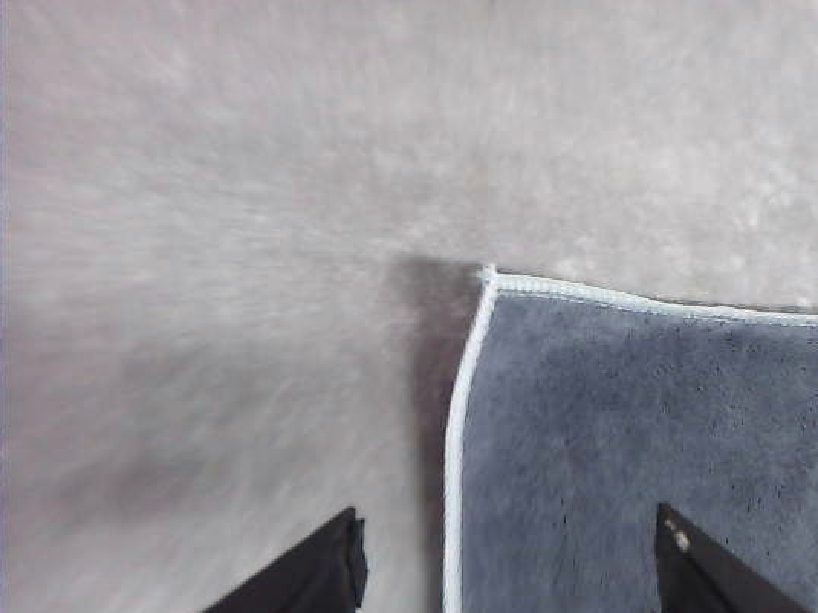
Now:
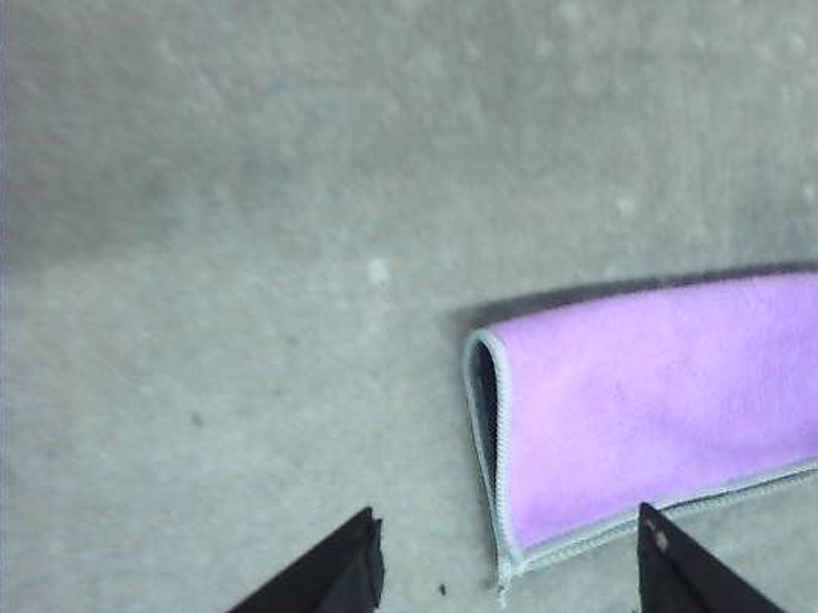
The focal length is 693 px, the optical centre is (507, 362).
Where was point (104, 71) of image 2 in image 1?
out of view
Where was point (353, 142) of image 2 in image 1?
[301, 419]
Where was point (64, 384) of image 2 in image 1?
out of view
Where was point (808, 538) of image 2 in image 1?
out of view
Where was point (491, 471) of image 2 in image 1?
out of view
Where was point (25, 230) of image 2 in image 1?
out of view
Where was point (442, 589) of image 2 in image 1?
out of view
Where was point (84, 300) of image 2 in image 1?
out of view
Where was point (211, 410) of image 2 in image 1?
out of view
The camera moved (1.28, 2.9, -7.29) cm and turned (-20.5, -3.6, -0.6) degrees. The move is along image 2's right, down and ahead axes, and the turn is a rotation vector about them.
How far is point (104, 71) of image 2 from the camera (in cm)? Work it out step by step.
Same point in image 1: out of view, so can't triangulate
Depth by eye ≈ 22.9 cm
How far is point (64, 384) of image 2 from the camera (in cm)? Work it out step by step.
Same point in image 1: out of view, so can't triangulate
Depth by eye ≈ 23.1 cm
